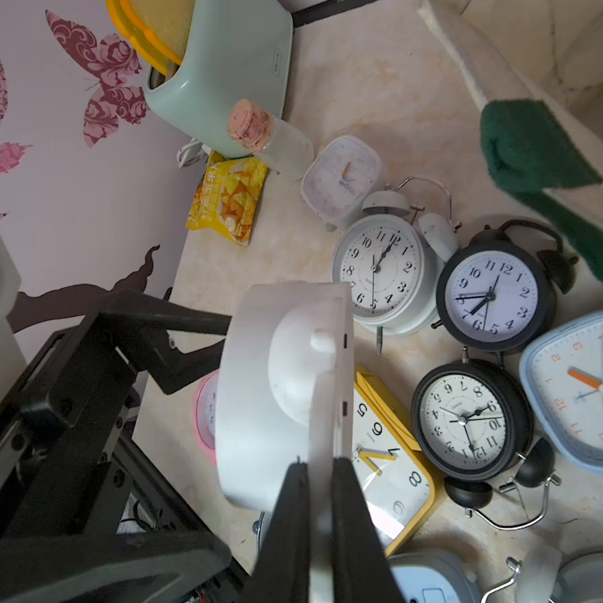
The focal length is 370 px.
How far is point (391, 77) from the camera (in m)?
0.455
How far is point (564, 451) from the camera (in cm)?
25.1
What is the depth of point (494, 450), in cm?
27.7
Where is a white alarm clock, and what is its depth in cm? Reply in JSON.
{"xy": [391, 252], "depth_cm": 35.7}
